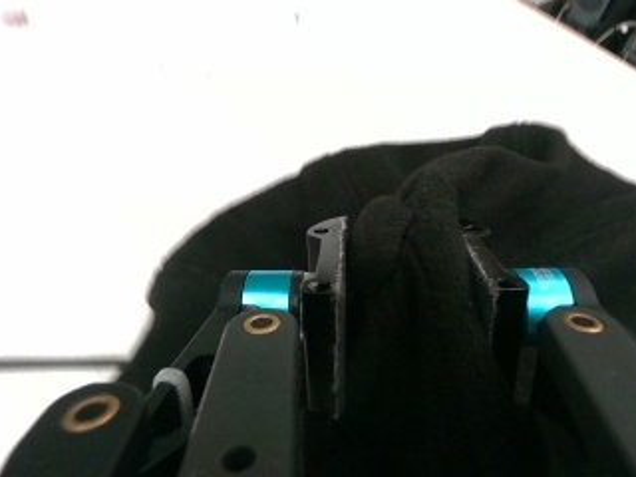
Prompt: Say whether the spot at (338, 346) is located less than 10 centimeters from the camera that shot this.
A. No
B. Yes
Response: B

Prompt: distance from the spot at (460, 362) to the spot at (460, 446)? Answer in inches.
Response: 0.6 inches.

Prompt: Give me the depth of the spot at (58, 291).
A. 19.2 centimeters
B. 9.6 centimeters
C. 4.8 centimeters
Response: A

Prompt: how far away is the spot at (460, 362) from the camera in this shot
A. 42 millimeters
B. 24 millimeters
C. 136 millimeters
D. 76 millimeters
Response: D

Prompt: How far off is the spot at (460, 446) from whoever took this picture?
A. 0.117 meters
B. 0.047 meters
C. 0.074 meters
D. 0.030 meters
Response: C

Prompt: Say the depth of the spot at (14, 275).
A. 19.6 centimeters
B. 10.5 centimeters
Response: A

